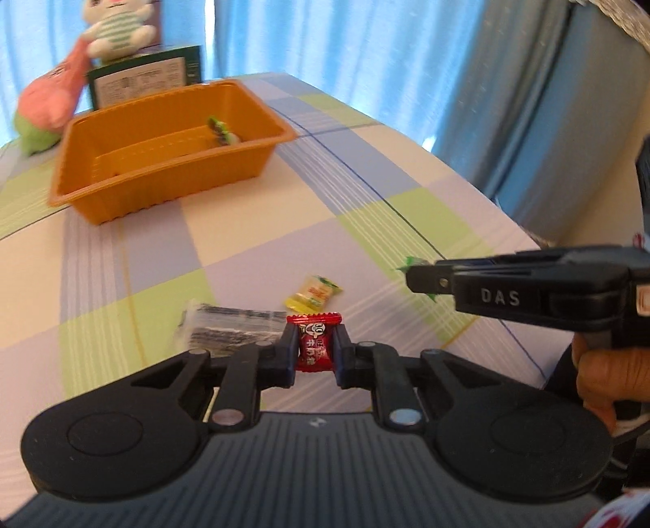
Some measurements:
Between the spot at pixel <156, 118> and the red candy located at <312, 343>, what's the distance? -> 40.3 cm
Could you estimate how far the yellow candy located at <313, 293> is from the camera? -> 23.4 cm
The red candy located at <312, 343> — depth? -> 14.2 cm
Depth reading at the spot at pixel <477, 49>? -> 79.6 cm
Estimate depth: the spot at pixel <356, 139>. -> 45.0 cm
